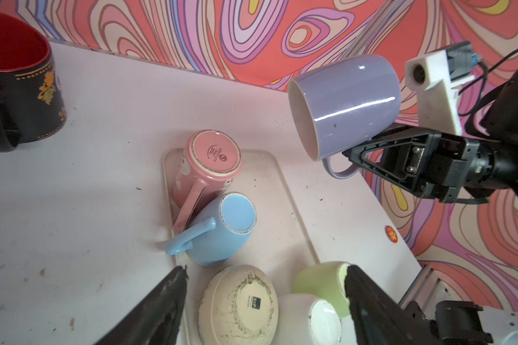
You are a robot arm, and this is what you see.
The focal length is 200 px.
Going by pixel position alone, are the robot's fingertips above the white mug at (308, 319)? yes
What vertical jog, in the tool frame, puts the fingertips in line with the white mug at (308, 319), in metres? down by 0.177 metres
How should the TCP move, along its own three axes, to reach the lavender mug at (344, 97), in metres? right by 0.073 metres, up by 0.059 metres, forward by 0.124 metres
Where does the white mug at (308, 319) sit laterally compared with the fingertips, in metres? right by 0.054 metres
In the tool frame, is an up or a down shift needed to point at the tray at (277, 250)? down
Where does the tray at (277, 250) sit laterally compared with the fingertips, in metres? right by 0.025 metres
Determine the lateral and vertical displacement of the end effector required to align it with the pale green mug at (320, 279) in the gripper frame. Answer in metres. right by 0.090 metres, down by 0.209 metres
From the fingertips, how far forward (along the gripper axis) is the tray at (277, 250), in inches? 8.5 inches
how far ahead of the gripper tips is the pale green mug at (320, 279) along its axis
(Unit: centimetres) 14.6 centimetres
